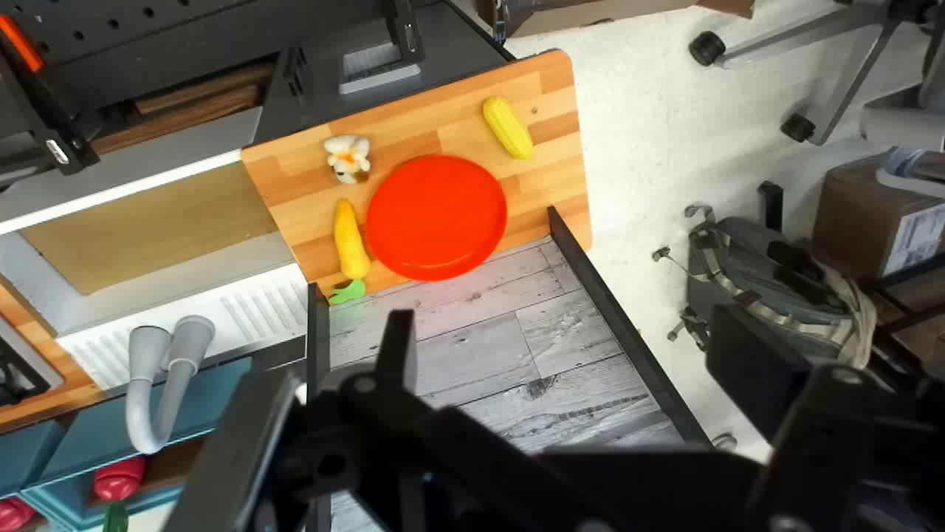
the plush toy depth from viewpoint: 60.9 cm
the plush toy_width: 4.8 cm
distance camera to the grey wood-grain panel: 61.7 cm
